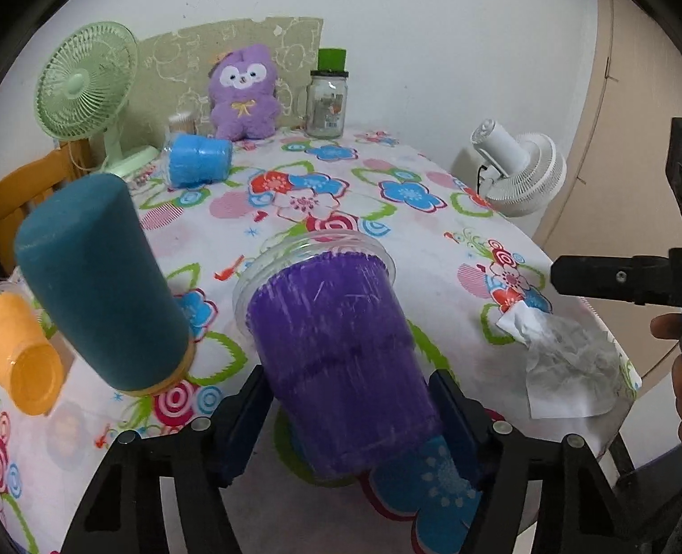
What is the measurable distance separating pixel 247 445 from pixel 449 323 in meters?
0.143

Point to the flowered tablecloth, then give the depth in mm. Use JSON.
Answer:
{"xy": [392, 200], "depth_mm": 294}

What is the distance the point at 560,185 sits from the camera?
1.664 ft

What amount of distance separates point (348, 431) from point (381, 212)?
0.227 meters

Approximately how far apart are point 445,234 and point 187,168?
0.986 feet

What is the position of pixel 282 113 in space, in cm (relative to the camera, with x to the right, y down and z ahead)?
(-13.4, -37.4, 53.9)

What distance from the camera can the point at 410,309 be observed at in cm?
17.8

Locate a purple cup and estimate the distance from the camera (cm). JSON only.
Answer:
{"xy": [342, 366], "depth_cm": 8.2}

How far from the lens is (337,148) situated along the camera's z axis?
435 mm

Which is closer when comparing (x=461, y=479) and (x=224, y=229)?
(x=461, y=479)

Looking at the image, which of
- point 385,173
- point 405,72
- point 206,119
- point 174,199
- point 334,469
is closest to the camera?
point 334,469

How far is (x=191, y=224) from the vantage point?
237 mm

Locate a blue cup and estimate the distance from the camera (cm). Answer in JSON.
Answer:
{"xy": [197, 158], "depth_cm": 27.4}

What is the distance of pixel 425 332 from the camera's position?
16.4cm

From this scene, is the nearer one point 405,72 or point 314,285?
point 314,285

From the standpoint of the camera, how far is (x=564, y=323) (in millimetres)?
169

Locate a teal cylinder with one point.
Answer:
(100, 285)

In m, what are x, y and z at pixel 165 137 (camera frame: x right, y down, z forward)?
(-0.393, -0.323, 0.470)

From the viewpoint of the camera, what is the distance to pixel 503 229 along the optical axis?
279 millimetres

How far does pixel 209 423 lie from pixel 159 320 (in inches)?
2.37

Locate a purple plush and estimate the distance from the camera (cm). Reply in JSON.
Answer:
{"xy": [244, 93], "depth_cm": 40.8}

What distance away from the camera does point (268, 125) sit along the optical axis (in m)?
0.469

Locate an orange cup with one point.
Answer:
(24, 353)
